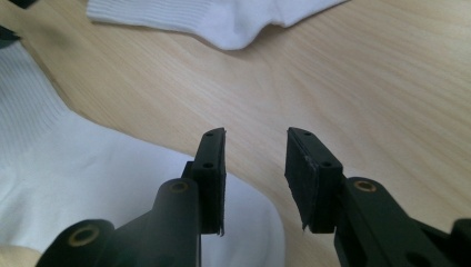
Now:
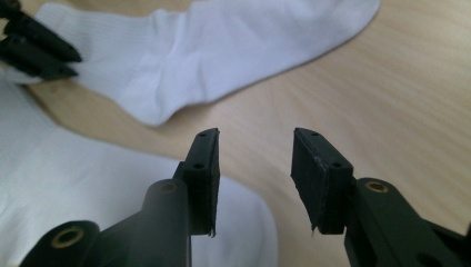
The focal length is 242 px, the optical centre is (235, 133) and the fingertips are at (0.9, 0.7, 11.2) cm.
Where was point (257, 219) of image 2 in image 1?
[263, 217]
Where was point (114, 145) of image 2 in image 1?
[123, 132]
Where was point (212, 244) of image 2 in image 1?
[221, 243]
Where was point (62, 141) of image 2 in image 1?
[73, 126]
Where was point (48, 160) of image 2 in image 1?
[57, 144]
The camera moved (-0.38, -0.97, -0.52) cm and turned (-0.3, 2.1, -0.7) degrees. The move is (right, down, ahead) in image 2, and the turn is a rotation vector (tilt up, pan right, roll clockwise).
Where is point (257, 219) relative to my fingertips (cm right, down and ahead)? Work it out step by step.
Same point in image 1: (263, 217)
Lens distortion: small
Corrected for the turn = (263, 217) rotated by (0.3, -2.1, 0.7) degrees = (253, 216)
Disparity in x = 253 - 257 = -4 px, too small to triangulate
Estimated depth ≈ 14.4 cm
Right of the camera = (x - centre x) × depth / focal length = (257 - 235) × 14.4 / 242 = 1.3 cm
Down from the camera = (y - centre y) × depth / focal length = (219 - 133) × 14.4 / 242 = 5.1 cm
Offset = (right, down, depth) - fingertips = (1.3, 5.1, 14.4) - (0.9, 0.7, 11.2) = (0.4, 4.4, 3.2) cm
Between the fingers? no
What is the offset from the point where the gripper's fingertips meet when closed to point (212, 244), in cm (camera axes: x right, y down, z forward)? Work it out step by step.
Same point in image 1: (221, 243)
Lens distortion: small
Corrected for the turn = (221, 243) rotated by (0.3, -2.1, 0.7) degrees = (211, 242)
Disparity in y = 242 - 244 = -2 px, too small to triangulate
Estimated depth ≈ 14.2 cm
Right of the camera = (x - centre x) × depth / focal length = (212 - 235) × 14.2 / 242 = -1.3 cm
Down from the camera = (y - centre y) × depth / focal length = (244 - 133) × 14.2 / 242 = 6.5 cm
Offset = (right, down, depth) - fingertips = (-1.3, 6.5, 14.2) - (0.9, 0.7, 11.2) = (-2.2, 5.8, 3.0) cm
Between the fingers? no
